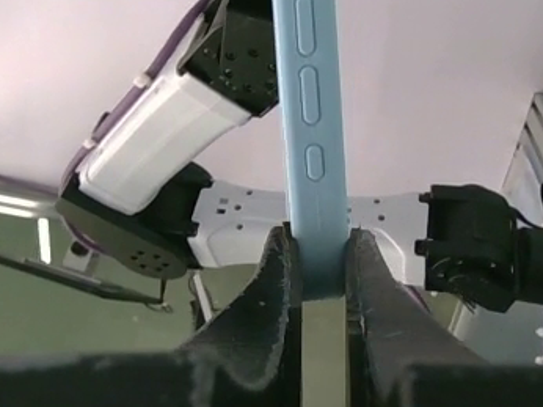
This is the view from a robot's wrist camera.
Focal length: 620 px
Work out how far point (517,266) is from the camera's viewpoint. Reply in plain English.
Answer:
By my estimate, point (517,266) is 18.9 inches from the camera.
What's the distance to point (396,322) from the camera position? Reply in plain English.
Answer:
In camera coordinates, point (396,322) has a depth of 3.4 inches.
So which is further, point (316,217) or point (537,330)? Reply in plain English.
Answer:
Ranking point (316,217) and point (537,330) by depth, the farther comes out as point (537,330).
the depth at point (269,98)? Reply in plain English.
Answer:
The distance from the camera to point (269,98) is 14.0 inches.
